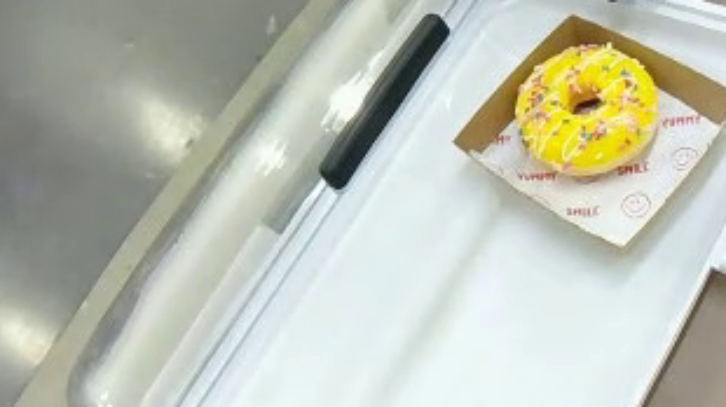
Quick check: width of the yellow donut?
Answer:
92 millimetres.
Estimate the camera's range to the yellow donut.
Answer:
549 millimetres.
